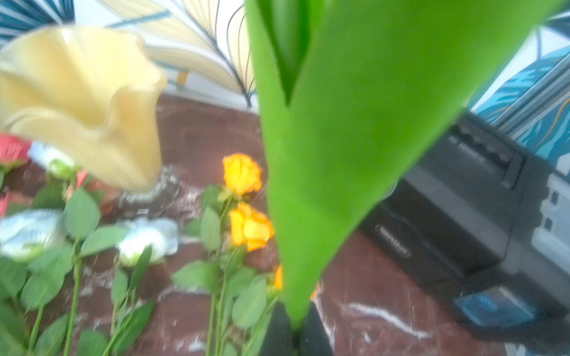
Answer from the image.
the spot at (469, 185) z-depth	0.296 m
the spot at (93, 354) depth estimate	0.316 m
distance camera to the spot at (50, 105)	0.264 m
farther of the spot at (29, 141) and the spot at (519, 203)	the spot at (29, 141)
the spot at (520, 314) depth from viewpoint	0.281 m
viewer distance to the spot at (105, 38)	0.267 m
